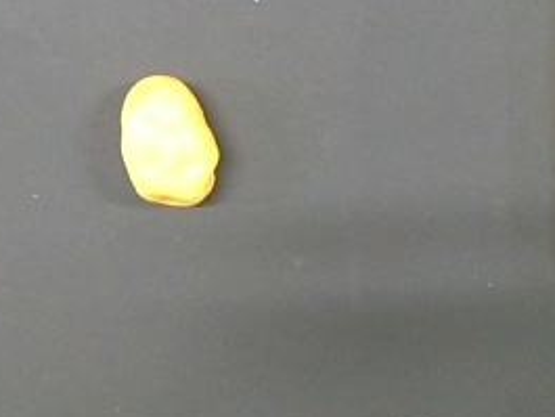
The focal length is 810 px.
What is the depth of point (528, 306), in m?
0.627
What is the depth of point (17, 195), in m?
0.615
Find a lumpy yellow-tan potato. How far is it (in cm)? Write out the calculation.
Location: (168, 145)
Edges: (170, 76), (170, 204)
Size in the image = 204 - 76 = 128 px
Physical size ≈ 9.0 cm
Distance from the camera = focal length · physical size / size in the image = 810 · 9.0 / 128 = 57.0 cm
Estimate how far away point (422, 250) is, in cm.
61.9
